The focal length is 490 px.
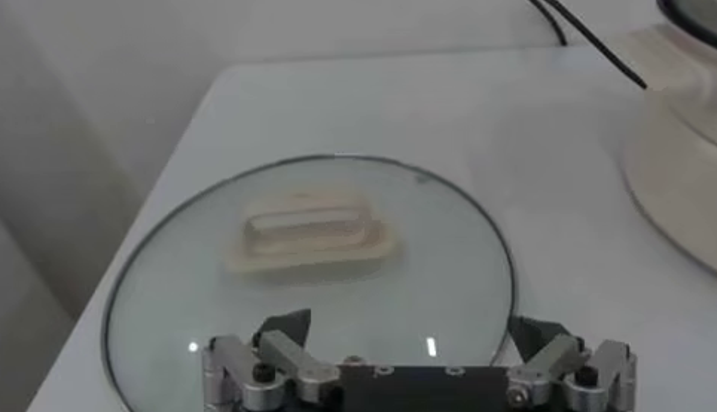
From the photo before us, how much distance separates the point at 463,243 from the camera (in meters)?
0.36

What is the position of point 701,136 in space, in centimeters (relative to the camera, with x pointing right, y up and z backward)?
(22.0, 4.5, -30.0)

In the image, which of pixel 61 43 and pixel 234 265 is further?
pixel 61 43

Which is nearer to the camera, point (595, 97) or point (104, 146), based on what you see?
point (595, 97)

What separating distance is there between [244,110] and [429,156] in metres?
0.23

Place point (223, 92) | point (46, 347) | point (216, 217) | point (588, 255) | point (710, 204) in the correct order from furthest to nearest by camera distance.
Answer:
1. point (46, 347)
2. point (223, 92)
3. point (216, 217)
4. point (588, 255)
5. point (710, 204)

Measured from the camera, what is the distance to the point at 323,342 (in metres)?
0.31

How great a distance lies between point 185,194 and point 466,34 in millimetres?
402

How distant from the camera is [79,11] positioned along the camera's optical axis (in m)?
0.61

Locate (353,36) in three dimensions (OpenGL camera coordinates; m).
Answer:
(-0.006, 0.217, -0.628)

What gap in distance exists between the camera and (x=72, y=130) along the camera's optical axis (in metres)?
0.71

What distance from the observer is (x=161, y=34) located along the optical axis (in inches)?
24.73

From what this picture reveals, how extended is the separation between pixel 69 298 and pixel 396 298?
0.84m

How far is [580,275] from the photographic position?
33.8 centimetres

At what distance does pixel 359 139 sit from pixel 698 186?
0.29 metres

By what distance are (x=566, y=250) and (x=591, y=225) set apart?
37 millimetres

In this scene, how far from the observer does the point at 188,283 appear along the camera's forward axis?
0.36m

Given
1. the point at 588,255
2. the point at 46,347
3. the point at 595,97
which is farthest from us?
the point at 46,347

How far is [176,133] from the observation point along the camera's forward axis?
2.343ft

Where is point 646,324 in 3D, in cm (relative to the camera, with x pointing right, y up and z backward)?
(18.5, -7.6, -30.3)

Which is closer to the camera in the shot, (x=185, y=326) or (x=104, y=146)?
(x=185, y=326)

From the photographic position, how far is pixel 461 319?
31.4cm

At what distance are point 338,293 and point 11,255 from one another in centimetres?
54.2
